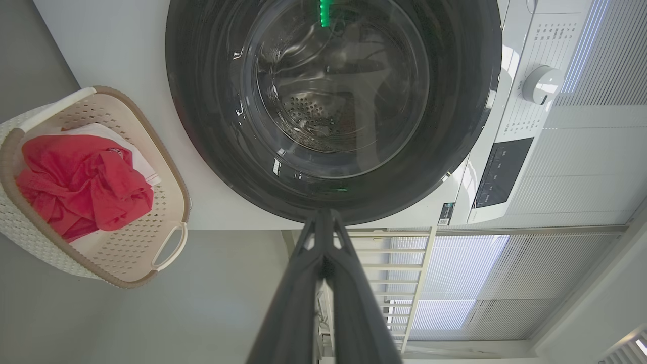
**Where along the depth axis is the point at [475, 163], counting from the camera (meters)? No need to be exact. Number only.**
0.42

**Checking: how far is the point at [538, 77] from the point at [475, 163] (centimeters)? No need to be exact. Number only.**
15

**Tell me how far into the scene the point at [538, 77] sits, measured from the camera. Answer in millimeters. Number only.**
352

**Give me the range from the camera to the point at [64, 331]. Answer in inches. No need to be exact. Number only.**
15

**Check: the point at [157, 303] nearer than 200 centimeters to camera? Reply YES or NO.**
YES

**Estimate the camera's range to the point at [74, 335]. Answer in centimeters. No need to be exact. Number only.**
41

